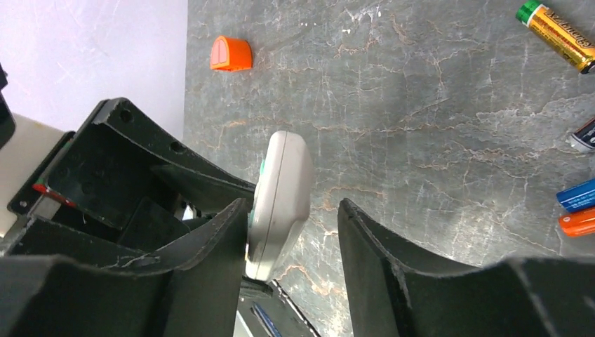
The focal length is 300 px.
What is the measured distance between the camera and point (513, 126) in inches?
6.23

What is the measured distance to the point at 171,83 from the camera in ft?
2.237

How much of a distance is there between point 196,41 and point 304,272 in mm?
451

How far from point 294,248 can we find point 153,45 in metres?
0.547

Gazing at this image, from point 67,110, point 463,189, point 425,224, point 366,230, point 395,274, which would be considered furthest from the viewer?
point 67,110

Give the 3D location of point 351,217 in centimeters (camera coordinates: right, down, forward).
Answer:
(2.1, 1.8, 11.4)

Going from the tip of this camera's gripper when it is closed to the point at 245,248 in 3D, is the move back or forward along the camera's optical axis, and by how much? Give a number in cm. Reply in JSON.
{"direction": "back", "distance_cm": 2.1}

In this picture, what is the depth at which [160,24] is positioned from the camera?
626 millimetres

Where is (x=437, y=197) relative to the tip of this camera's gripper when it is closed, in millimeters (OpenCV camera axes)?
(93, 1, 46)

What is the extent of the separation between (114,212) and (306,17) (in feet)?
0.778

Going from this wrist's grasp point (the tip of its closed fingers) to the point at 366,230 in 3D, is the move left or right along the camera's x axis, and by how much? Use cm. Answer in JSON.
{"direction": "right", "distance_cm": 2.5}

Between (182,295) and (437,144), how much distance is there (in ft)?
0.590

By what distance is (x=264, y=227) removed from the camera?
11.7cm

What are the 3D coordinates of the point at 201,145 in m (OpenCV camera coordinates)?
(-0.178, -0.045, 0.567)

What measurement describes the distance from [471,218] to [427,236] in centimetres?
3.3

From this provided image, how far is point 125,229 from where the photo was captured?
0.167m

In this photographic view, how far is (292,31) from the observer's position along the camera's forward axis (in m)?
0.309

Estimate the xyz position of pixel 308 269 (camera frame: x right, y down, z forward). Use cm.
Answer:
(1.3, 10.5, 31.7)

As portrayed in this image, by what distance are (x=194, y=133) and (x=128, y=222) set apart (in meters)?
0.452

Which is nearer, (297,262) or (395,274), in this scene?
(395,274)

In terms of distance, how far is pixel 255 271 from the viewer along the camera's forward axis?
0.136 m

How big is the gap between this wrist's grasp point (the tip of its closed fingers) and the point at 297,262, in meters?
0.202

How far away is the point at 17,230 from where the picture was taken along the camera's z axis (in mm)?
138

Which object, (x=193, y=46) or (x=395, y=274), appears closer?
(x=395, y=274)

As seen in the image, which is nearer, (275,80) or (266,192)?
(266,192)

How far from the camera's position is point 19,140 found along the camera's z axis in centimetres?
14.5

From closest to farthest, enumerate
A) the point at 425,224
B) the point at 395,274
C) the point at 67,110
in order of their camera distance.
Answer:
the point at 395,274 → the point at 425,224 → the point at 67,110
